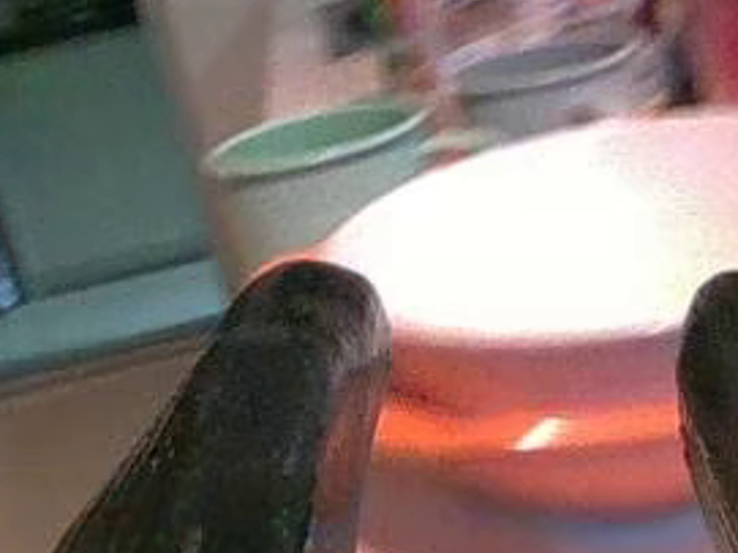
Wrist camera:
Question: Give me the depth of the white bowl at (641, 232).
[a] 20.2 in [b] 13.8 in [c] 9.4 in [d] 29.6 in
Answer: [b] 13.8 in

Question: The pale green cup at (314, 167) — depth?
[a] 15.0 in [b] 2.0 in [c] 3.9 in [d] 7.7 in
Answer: [a] 15.0 in

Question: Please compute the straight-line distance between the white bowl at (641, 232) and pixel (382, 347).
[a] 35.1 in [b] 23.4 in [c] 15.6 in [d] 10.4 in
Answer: [d] 10.4 in

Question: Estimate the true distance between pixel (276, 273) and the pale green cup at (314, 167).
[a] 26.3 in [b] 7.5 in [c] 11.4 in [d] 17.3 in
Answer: [c] 11.4 in

